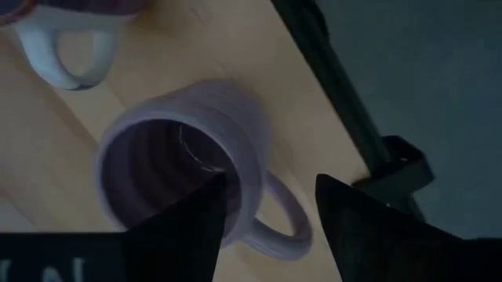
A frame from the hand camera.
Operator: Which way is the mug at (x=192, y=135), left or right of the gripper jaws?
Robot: left
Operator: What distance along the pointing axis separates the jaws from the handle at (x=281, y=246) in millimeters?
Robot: 16 mm
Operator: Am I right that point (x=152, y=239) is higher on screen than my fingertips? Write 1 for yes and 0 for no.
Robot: 0
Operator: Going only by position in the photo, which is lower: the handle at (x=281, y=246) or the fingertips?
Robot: the handle at (x=281, y=246)
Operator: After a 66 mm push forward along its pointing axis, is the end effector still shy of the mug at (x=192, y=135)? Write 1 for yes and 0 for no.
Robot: 1
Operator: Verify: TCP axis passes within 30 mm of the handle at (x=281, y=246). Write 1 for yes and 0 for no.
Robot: 0
